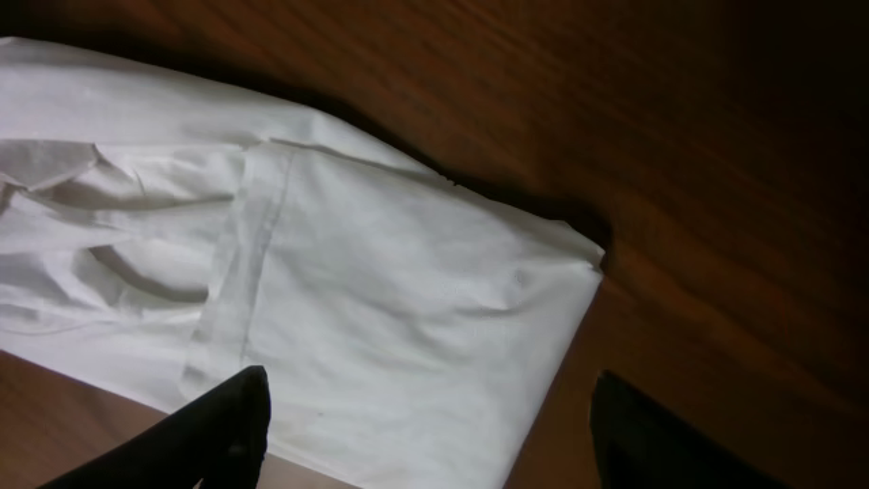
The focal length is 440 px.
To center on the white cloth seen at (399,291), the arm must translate left.
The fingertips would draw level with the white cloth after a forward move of fourteen centimetres.
